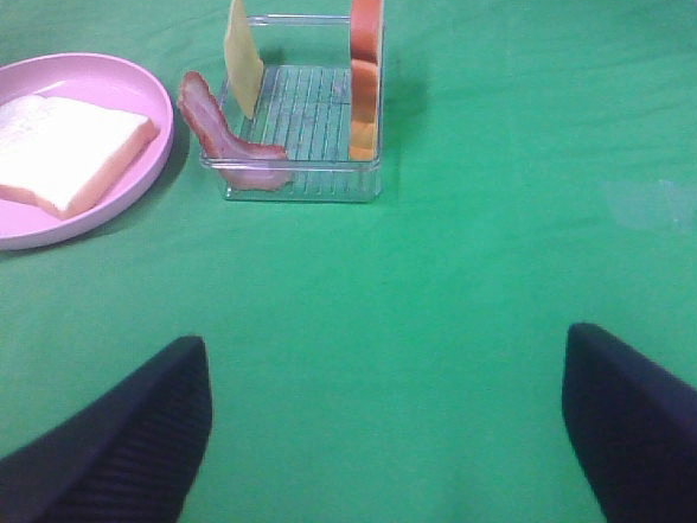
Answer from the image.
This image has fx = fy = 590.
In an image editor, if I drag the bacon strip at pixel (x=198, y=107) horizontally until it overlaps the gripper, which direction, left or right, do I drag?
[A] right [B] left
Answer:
A
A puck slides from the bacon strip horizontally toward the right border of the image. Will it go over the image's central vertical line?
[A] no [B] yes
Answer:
B
